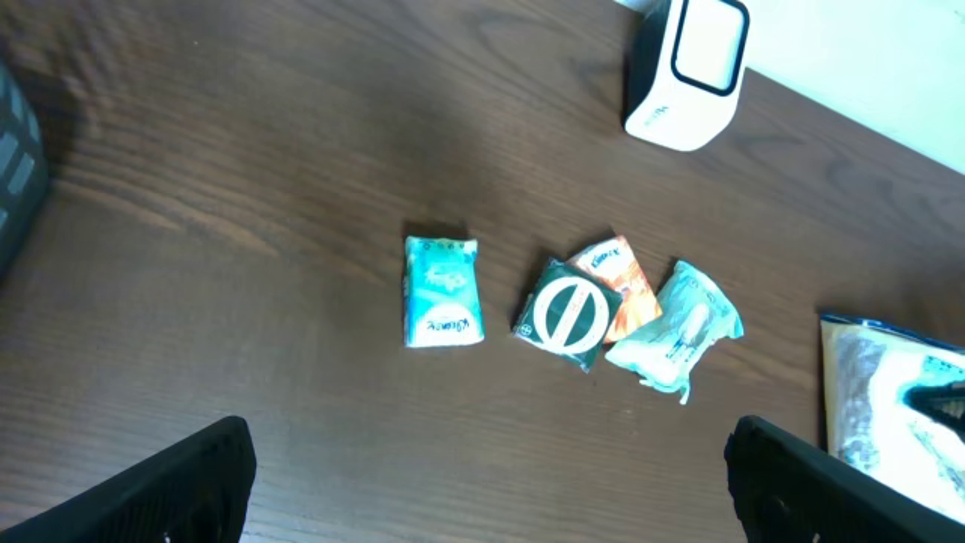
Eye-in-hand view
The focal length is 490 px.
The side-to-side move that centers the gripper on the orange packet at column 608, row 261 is 96 mm to the right.
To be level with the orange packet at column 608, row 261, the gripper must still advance 283 mm.
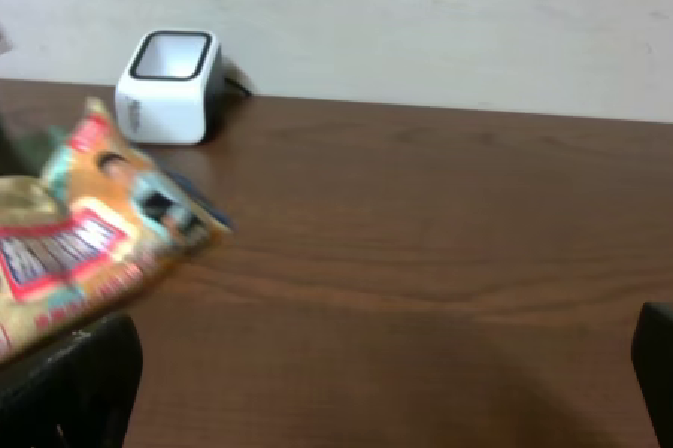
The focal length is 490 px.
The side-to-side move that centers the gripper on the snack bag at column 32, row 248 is 195 mm to the left.
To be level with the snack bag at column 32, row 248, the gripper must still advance 155 mm.
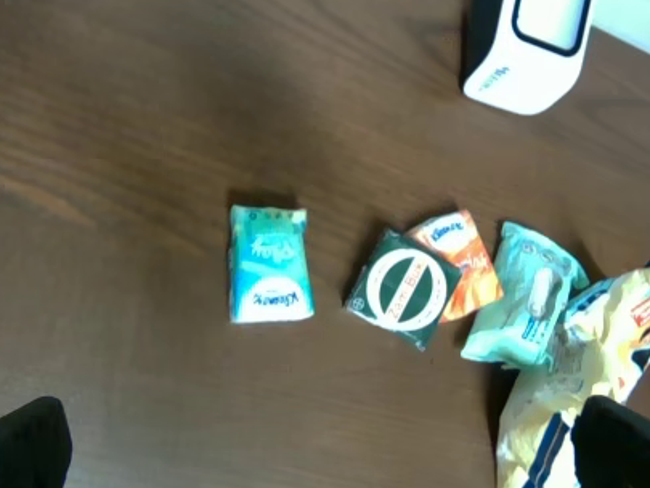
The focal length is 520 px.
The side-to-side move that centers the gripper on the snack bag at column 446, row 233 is 96 mm to the right.
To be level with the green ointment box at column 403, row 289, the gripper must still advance 235 mm.
